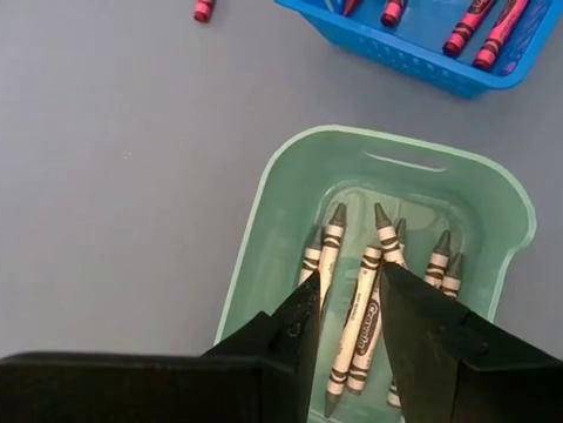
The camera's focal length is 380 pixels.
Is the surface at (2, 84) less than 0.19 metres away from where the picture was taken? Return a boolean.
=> False
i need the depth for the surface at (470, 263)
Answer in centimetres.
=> The depth is 17.5 centimetres.
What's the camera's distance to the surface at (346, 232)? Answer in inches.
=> Approximately 7.7 inches.
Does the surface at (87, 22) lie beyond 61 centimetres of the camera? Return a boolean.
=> False
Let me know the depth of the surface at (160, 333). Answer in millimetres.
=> Roughly 235 millimetres.
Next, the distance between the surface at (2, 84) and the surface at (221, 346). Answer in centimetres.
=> Approximately 32.5 centimetres.
